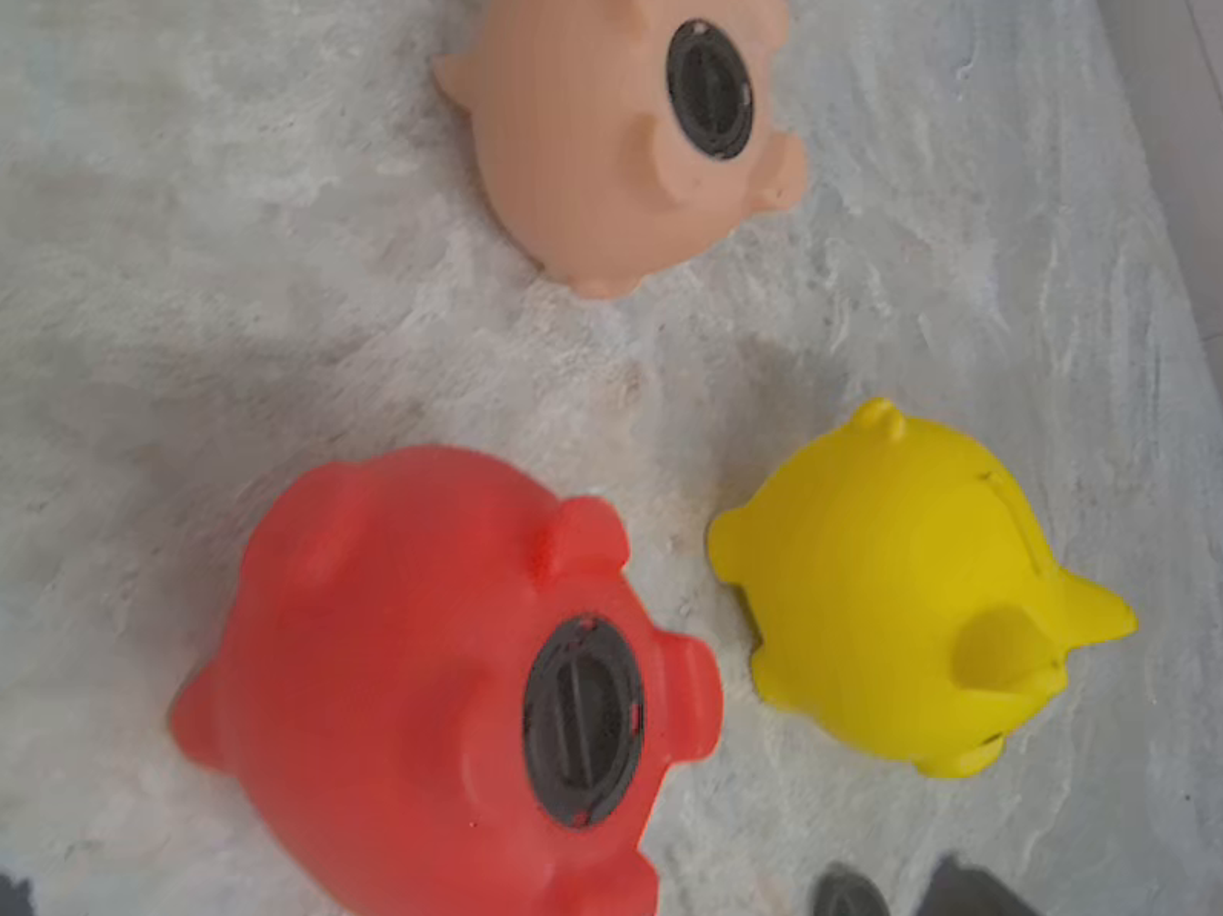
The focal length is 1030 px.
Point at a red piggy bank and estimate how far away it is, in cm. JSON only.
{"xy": [444, 700], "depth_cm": 21.4}
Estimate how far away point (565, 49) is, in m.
0.331
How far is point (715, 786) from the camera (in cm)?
36.6
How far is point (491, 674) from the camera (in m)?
0.217
